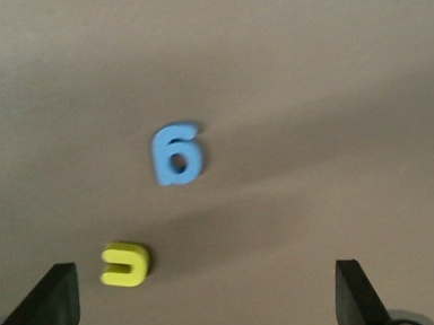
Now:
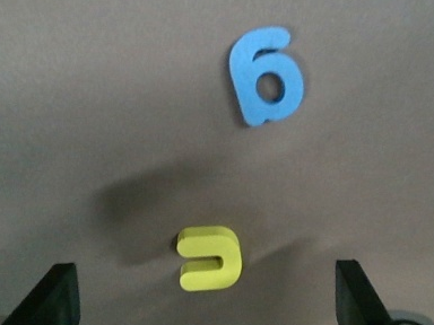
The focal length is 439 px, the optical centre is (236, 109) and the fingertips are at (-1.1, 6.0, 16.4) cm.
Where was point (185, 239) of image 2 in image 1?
[109, 250]
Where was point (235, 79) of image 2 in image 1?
[154, 155]
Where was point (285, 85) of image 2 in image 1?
[188, 162]
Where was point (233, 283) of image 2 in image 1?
[138, 284]
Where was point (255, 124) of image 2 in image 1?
[165, 185]
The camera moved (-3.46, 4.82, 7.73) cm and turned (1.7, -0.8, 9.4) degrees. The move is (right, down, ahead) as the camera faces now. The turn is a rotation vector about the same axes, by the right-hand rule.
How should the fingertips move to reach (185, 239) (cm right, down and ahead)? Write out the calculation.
In image 1: (109, 250)
Lens distortion: small
Corrected for the turn = (109, 250) rotated by (-1.7, 0.8, -9.4) degrees = (140, 282)
Parallax in x = 140 - 185 = -45 px
Pixels from centre = 140 - 236 = -96 px
Depth = (focal length * move right - pixels from centre * move ahead) / parallax = (439 * (-3.46) - (-96) * 7.73) / (-45) = (-1518.94 - (-742.08)) / (-45) = -776.86 / (-45) = 17.3 cm
Right of the camera = (x - centre x) * depth / focal length = (185 - 236) * 17.3 / 439 = -2.0 cm
Down from the camera = (y - centre y) * depth / focal length = (239 - 109) * 17.3 / 439 = 5.1 cm
Offset = (right, down, depth) - fingertips = (-2.0, 5.1, 17.3) - (-1.1, 6.0, 16.4) = (-0.9, -0.9, 0.9) cm
Between the fingers? maybe
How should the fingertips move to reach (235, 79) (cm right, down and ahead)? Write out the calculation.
In image 1: (154, 155)
Lens distortion: small
Corrected for the turn = (154, 155) rotated by (-1.7, 0.8, -9.4) degrees = (170, 180)
Parallax in y = 180 - 79 = 101 px
Pixels from centre = 180 - 109 = 71 px
Depth = (focal length * move down - pixels from centre * move ahead) / parallax = (439 * 4.82 - 71 * 7.73) / 101 = (2115.98 - 548.83) / 101 = 1567.15 / 101 = 15.5 cm
Right of the camera = (x - centre x) * depth / focal length = (235 - 236) * 15.5 / 439 = 0.0 cm
Down from the camera = (y - centre y) * depth / focal length = (79 - 109) * 15.5 / 439 = -1.1 cm
Offset = (right, down, depth) - fingertips = (0.0, -1.1, 15.5) - (-1.1, 6.0, 16.4) = (1.1, -7.1, -0.9) cm
Between the fingers? no
